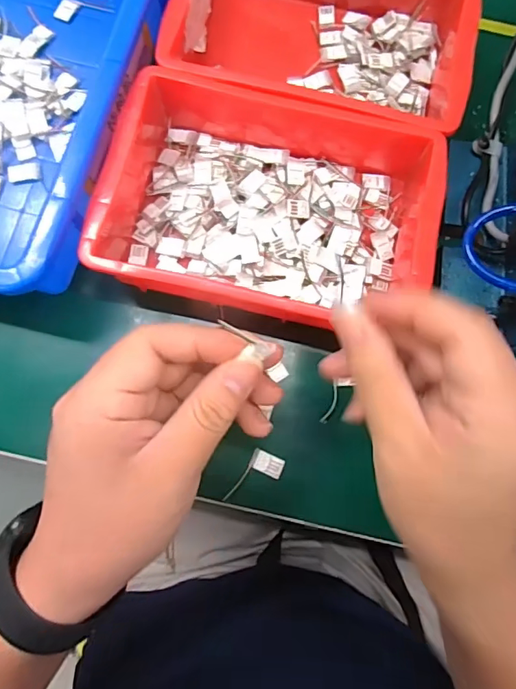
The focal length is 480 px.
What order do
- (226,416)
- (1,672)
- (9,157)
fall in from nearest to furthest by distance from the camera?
(226,416) → (1,672) → (9,157)

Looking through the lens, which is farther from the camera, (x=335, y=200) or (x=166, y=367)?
(x=335, y=200)

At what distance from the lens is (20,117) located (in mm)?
319

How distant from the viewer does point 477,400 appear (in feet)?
0.584

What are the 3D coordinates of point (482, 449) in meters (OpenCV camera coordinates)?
(0.083, 0.038, 0.178)

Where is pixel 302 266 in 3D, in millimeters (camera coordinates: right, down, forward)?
(30, -53, 308)

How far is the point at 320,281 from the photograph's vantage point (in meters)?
0.308

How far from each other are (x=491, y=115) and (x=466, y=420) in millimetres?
248

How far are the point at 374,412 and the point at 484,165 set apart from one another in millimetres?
217

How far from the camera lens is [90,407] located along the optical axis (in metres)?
0.198

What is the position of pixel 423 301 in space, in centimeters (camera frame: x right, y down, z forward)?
(6.6, -1.8, 18.7)

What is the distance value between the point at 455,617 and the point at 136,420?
16.5 centimetres

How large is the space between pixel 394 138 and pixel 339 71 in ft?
0.210

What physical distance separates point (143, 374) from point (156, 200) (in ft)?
0.523

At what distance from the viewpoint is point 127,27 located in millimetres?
265

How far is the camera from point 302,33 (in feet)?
1.110

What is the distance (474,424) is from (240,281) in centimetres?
17.4

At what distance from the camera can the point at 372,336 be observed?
202 millimetres

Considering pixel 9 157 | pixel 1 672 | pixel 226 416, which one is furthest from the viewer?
pixel 9 157

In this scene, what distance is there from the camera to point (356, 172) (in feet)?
1.064

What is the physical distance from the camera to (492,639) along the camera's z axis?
0.224 metres

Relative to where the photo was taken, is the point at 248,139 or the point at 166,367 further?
the point at 248,139

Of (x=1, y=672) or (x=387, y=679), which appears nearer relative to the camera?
(x=1, y=672)
